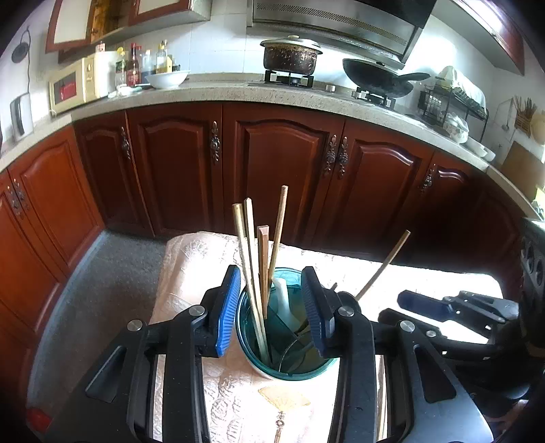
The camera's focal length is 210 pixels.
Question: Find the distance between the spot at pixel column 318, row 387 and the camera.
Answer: It's 232 mm away.

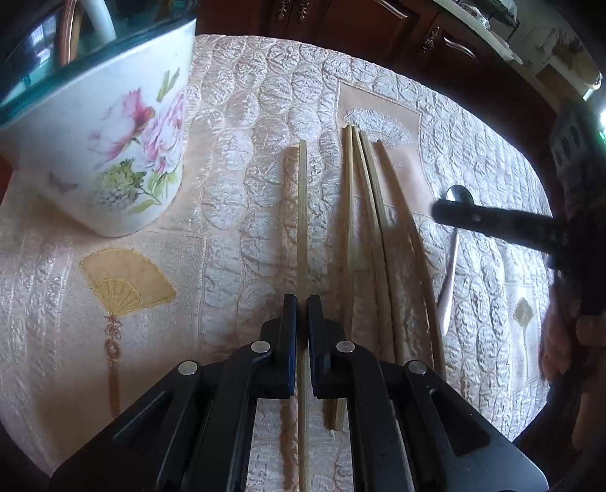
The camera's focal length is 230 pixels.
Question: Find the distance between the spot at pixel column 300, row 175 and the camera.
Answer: It's 162 mm away.

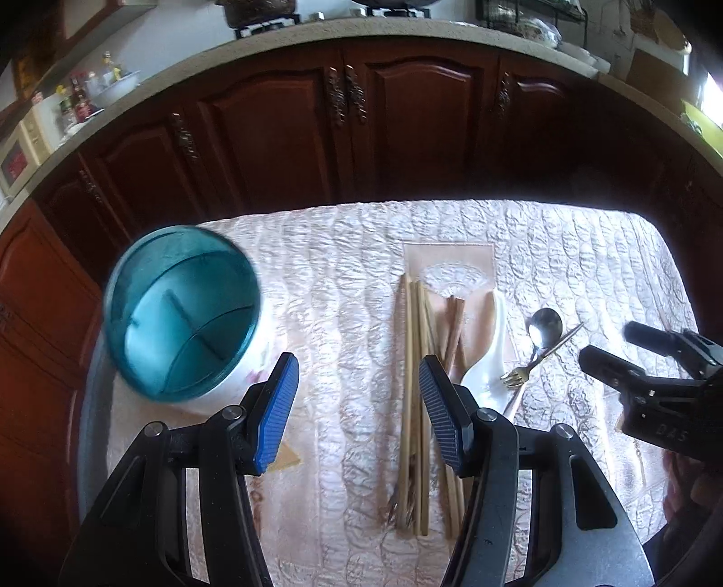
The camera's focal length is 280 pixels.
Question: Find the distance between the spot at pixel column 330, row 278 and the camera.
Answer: It's 290 mm away.

